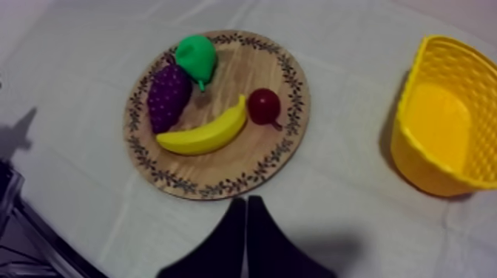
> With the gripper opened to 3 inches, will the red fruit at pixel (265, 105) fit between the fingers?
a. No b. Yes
b. Yes
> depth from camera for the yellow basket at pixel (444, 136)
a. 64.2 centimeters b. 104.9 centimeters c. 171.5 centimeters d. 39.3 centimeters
d. 39.3 centimeters
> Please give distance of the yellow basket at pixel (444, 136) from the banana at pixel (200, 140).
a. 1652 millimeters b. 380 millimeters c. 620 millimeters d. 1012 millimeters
b. 380 millimeters
